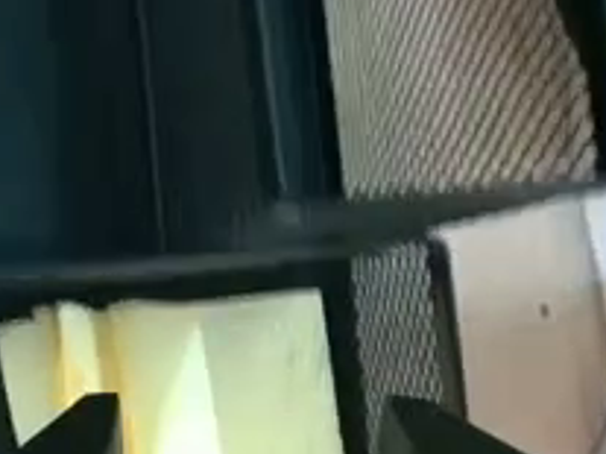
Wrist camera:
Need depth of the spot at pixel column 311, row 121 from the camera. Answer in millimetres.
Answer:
Around 229 mm.
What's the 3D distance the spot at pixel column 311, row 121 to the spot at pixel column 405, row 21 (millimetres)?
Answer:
approx 37 mm
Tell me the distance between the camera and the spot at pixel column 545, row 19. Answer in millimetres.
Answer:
Estimated at 258 mm.
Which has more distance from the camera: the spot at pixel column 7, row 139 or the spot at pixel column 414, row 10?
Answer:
The spot at pixel column 414, row 10, it's more distant.
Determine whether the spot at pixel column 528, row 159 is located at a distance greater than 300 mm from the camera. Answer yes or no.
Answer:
no
